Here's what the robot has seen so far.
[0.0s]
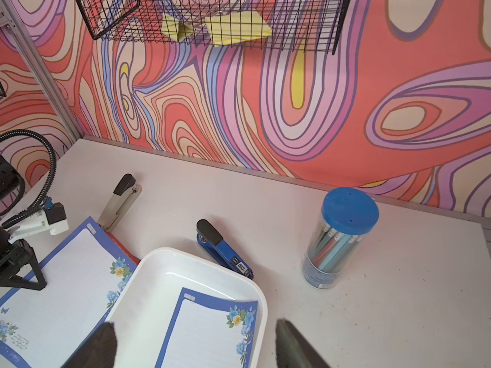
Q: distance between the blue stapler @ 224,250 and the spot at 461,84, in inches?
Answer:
approx. 19.0 inches
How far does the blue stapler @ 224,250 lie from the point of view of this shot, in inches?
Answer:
approx. 20.0 inches
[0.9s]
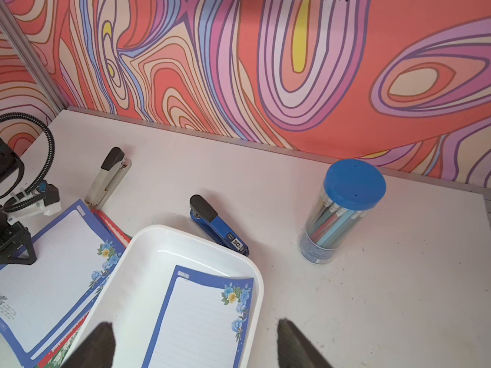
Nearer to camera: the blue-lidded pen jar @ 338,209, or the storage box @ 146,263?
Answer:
the blue-lidded pen jar
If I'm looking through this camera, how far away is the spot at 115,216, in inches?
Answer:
approx. 21.1 inches
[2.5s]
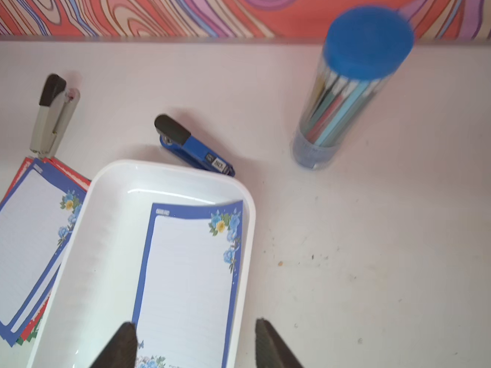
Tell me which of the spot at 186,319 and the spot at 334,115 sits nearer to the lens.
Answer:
the spot at 334,115
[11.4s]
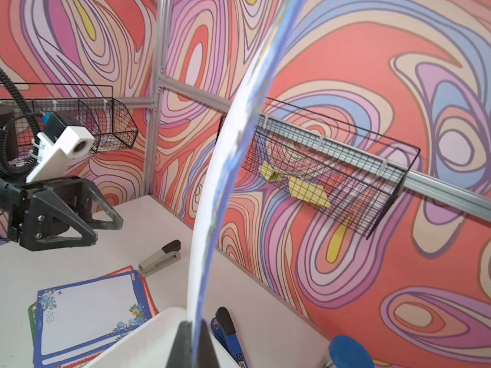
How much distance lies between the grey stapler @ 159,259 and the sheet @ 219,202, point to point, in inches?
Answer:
approx. 28.4 inches
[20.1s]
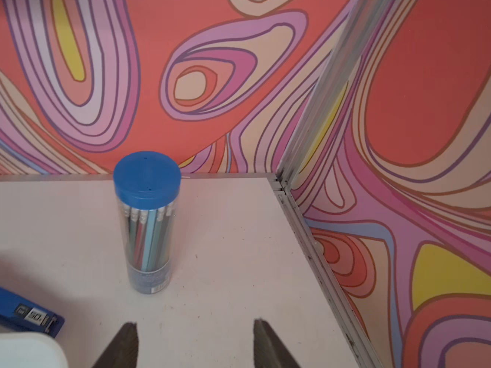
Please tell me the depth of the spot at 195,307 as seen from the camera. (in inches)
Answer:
approx. 14.2 inches
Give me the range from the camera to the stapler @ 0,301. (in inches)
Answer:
approx. 9.6 inches
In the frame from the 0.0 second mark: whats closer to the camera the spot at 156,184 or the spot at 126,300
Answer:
the spot at 126,300
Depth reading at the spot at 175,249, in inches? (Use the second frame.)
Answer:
approx. 19.0 inches
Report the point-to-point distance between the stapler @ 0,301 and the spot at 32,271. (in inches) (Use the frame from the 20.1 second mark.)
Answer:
approx. 3.0 inches
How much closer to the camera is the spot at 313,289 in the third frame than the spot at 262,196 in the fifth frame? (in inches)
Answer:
8.0 inches
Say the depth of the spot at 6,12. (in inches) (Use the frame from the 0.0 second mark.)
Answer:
approx. 21.8 inches
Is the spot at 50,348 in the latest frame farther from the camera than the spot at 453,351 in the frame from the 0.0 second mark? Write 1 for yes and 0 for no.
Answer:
0
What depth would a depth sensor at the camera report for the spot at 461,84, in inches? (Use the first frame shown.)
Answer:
approx. 19.5 inches
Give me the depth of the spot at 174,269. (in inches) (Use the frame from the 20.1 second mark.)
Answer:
approx. 15.4 inches
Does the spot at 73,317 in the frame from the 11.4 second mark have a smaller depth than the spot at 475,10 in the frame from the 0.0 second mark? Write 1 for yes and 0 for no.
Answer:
0
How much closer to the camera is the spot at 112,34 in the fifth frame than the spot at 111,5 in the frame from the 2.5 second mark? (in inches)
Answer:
5.4 inches
